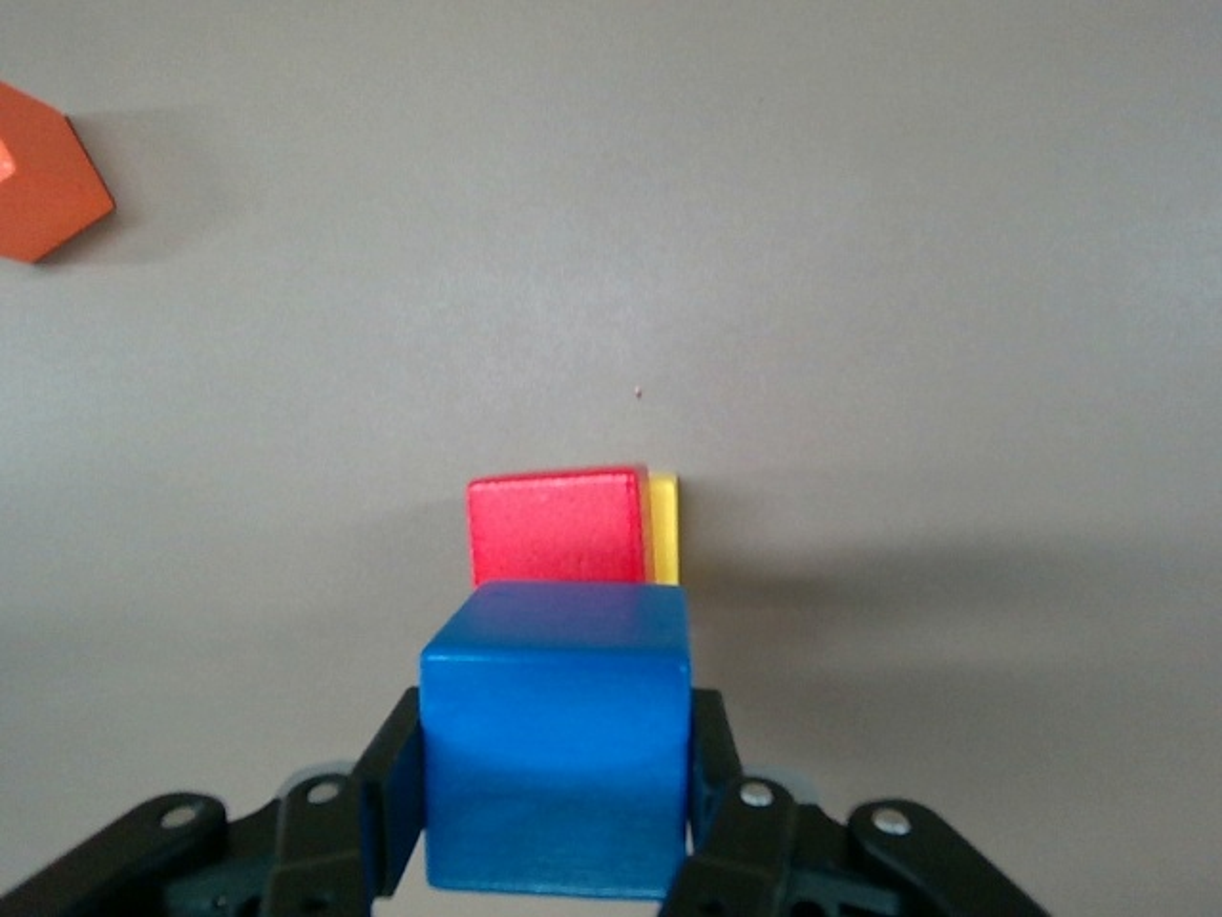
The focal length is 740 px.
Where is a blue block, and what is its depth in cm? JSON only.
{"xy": [554, 682], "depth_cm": 13.5}
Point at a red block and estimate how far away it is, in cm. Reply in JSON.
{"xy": [545, 524], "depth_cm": 19.8}
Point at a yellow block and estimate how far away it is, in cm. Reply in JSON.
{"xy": [663, 486], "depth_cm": 27.7}
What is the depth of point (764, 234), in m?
0.290
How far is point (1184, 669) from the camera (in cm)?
28.1
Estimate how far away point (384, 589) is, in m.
0.311
